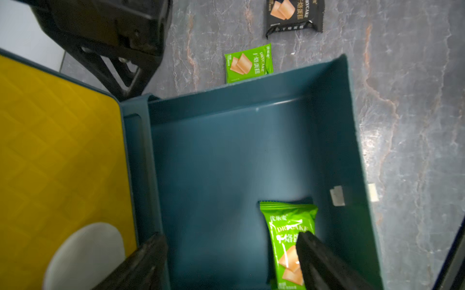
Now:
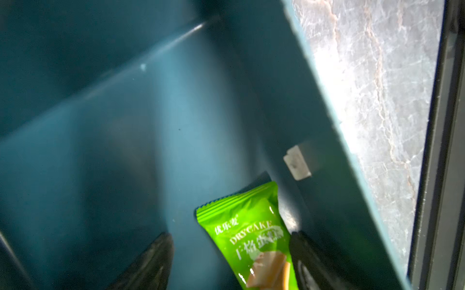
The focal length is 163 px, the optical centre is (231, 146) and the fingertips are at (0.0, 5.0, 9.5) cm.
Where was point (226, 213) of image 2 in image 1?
[279, 211]
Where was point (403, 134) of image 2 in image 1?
[433, 226]
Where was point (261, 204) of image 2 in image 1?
[304, 214]
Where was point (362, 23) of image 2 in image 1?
[419, 127]
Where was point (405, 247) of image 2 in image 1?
out of view
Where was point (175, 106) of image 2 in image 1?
[267, 139]
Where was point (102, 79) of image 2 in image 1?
[234, 109]
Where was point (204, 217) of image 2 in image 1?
[264, 207]
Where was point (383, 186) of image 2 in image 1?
[402, 263]
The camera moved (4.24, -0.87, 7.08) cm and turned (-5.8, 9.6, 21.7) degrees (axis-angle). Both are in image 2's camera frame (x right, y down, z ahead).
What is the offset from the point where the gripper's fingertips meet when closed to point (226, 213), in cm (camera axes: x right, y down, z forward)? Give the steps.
In image 1: (279, 211)
Lens distortion: small
Without the rotation = (279, 211) rotated by (5.8, -9.6, -21.7) degrees = (266, 175)
Disparity in x = 266 - 226 = 40 px
Pixels from centre = 266 - 231 = 35 px
Depth = (focal length × move right - pixels from centre × move ahead) / disparity = (163 × 4.24 - 35 × 7.08) / 40 = (691.12 - 247.8) / 40 = 443.32 / 40 = 11.1 cm
Right of the camera ≈ -0.3 cm
Down from the camera ≈ 4.3 cm
From the fingertips = (right, down, depth) - fingertips = (-0.3, 4.3, 11.1) - (0.0, 5.0, 9.5) = (-0.3, -0.7, 1.6) cm
Would closing now pinch that exact spot? no
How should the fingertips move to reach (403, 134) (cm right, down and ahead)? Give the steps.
In image 1: (433, 226)
Lens distortion: small
Without the rotation = (433, 226) rotated by (5.8, -9.6, -21.7) degrees = (382, 135)
Disparity in x = 382 - 403 = -21 px
Pixels from centre = 382 - 231 = 151 px
Depth = (focal length × move right - pixels from centre × move ahead) / disparity = (163 × 4.24 - 151 × 7.08) / (-21) = (691.12 - 1069.08) / (-21) = -377.96 / (-21) = 18.0 cm
Right of the camera = (x - centre x) × depth / focal length = (403 - 231) × 18.0 / 163 = 19.0 cm
Down from the camera = (y - centre y) × depth / focal length = (134 - 146) × 18.0 / 163 = -1.3 cm
From the fingertips = (right, down, depth) - fingertips = (19.0, -1.3, 18.0) - (0.0, 5.0, 9.5) = (19.0, -6.3, 8.5) cm
Would closing now pinch that exact spot? no
